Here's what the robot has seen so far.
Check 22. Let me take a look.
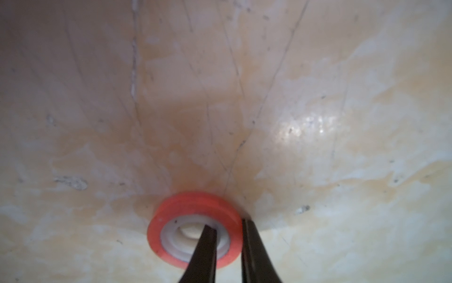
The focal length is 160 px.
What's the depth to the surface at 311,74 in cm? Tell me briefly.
Approximately 6.0 cm.
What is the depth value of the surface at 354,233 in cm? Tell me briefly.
Around 9.7 cm.
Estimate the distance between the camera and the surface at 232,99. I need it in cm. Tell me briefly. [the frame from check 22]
Around 6.4 cm.
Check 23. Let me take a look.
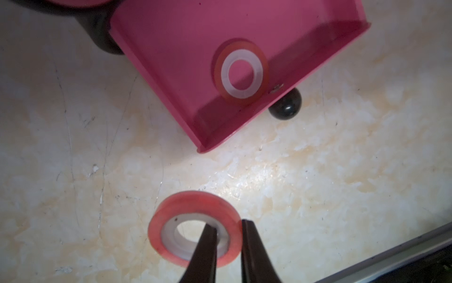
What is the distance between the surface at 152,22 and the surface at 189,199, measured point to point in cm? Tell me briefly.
Looks like 14.3 cm.
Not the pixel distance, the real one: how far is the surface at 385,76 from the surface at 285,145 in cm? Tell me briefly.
The distance is about 13.6 cm.
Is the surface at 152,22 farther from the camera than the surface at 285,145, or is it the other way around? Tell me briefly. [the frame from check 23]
The surface at 285,145 is more distant.
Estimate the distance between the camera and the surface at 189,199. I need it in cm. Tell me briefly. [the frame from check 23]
Roughly 8.1 cm.
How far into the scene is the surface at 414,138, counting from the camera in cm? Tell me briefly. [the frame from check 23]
It's about 20.1 cm away.
